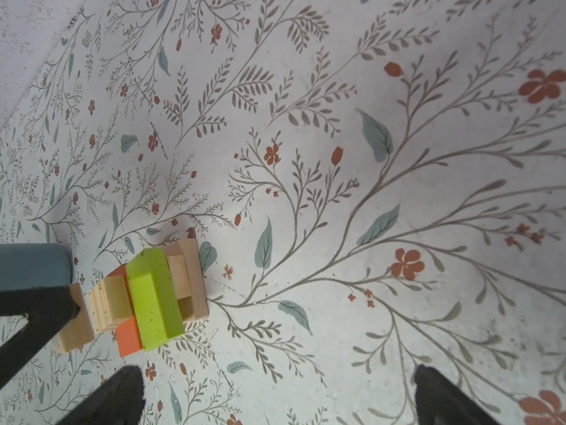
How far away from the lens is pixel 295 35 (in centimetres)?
19.1

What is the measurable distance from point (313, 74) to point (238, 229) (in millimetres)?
110

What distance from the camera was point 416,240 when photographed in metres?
0.14

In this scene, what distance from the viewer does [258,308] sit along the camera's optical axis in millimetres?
195

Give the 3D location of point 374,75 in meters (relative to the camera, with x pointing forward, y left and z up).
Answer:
(0.161, -0.051, 0.071)

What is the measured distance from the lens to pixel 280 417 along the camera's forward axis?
0.18 m

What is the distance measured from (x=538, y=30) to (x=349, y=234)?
0.12 metres

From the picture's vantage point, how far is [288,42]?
19.4cm

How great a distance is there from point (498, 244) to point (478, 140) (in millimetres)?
45

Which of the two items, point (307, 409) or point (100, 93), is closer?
point (307, 409)

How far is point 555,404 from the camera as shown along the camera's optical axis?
0.368 feet

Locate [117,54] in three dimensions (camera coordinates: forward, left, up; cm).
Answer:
(32.1, 18.6, 16.5)

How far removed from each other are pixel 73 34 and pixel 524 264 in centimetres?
53.0

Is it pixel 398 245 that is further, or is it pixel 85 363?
pixel 85 363

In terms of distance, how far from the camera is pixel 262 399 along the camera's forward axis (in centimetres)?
18.9

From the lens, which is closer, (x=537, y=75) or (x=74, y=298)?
(x=537, y=75)

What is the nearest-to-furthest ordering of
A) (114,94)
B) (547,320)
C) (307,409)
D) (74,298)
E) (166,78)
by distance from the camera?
(547,320) → (74,298) → (307,409) → (166,78) → (114,94)

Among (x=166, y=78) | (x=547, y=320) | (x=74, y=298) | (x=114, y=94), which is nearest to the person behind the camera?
(x=547, y=320)

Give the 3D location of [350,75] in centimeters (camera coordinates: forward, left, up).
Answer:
(16.8, -3.9, 7.4)

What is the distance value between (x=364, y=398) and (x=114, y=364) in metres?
0.27

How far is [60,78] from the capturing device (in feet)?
1.33

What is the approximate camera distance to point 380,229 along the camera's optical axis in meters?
0.15

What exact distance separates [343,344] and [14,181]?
2.061 ft
